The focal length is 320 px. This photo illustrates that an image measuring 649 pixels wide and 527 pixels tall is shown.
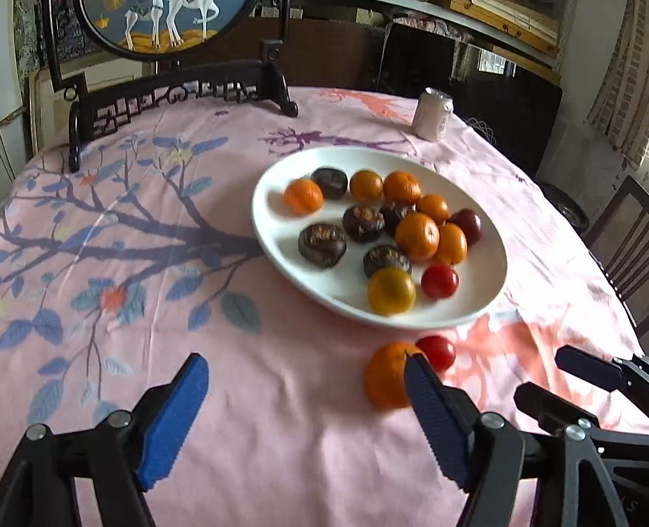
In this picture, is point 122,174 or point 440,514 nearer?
point 440,514

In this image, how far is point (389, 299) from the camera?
0.220 meters

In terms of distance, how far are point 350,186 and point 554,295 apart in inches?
10.65

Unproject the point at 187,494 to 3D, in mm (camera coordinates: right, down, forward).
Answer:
(-78, 135, 135)

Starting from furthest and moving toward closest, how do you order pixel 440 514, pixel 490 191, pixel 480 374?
pixel 490 191 > pixel 480 374 > pixel 440 514

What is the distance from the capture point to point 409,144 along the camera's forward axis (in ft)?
1.584

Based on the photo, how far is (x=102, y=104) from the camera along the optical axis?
35.6 cm

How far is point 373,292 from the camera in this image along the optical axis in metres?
0.225

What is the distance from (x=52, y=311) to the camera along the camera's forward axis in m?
0.194

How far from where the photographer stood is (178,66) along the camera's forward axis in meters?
0.392

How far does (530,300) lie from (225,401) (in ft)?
1.010

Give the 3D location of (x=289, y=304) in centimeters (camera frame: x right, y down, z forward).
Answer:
(-2.7, 3.2, 24.3)

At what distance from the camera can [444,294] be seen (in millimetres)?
248

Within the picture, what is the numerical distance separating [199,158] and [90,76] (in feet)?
3.481

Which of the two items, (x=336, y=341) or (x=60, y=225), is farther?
(x=60, y=225)

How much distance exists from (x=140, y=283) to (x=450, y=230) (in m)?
0.279

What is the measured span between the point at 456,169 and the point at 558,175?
4.393ft

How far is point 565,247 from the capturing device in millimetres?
360

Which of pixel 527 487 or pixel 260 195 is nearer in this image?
pixel 527 487

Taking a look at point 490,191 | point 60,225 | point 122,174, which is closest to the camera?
point 60,225

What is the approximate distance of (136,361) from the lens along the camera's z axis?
0.186 metres

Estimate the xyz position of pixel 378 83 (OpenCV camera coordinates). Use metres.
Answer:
(0.222, -0.706, 1.085)

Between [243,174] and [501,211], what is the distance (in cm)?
34.8
